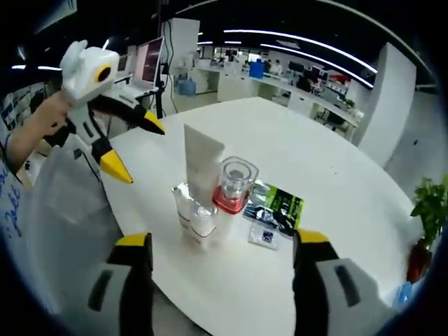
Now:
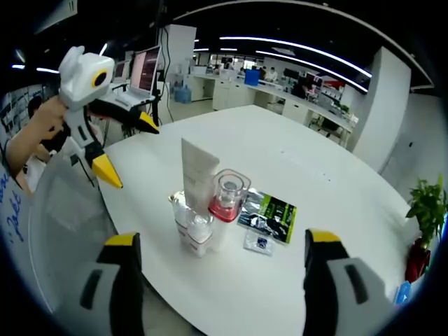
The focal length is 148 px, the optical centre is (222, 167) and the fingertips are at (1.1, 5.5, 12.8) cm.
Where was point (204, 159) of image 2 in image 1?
[208, 145]
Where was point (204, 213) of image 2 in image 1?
[208, 204]
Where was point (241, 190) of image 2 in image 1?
[248, 179]
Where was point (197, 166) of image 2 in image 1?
[201, 154]
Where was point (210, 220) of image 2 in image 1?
[214, 211]
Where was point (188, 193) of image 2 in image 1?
[191, 183]
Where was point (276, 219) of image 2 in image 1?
[283, 212]
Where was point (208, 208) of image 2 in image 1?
[213, 199]
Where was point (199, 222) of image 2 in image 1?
[202, 214]
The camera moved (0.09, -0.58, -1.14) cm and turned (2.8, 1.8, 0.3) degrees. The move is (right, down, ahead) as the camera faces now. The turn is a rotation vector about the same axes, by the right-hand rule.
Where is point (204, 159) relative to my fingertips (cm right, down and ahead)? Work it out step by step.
In image 1: (208, 145)
Lens distortion: small
Without the rotation = (208, 145) rotated by (-2.8, -1.8, -0.3) degrees = (203, 152)
Shift in y = 152 - 159 = -7 px, too small to triangulate
Estimated depth ≈ 16.0 cm
Right of the camera ≈ -2.1 cm
Down from the camera ≈ -0.9 cm
Offset = (right, down, depth) - fingertips = (-2.1, -0.9, 16.0) - (1.1, 5.5, 12.8) = (-3.2, -6.4, 3.2) cm
Is that point where the fingertips would close? no
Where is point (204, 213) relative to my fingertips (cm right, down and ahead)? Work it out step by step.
In image 1: (208, 204)
Lens distortion: small
Without the rotation = (208, 204) rotated by (-2.8, -1.8, -0.3) degrees = (203, 212)
Shift in x = 203 - 204 = -1 px, too small to triangulate
Estimated depth ≈ 17.4 cm
Right of the camera ≈ -2.2 cm
Down from the camera ≈ 5.6 cm
Offset = (right, down, depth) - fingertips = (-2.2, 5.6, 17.4) - (1.1, 5.5, 12.8) = (-3.3, 0.1, 4.6) cm
Is that point where the fingertips would close? no
